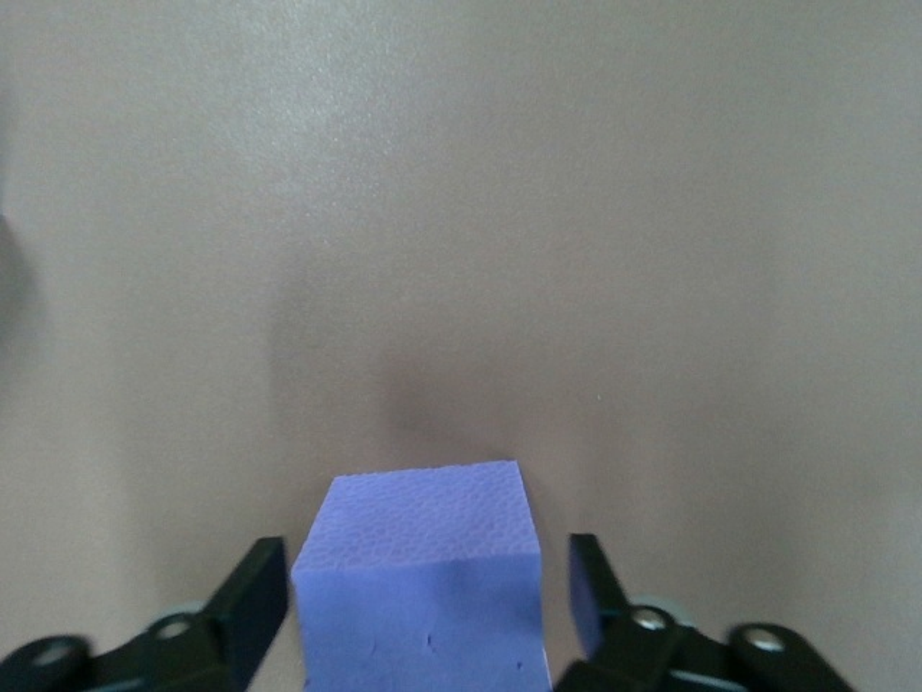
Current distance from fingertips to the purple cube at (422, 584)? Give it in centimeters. 4.0 centimeters, roughly.
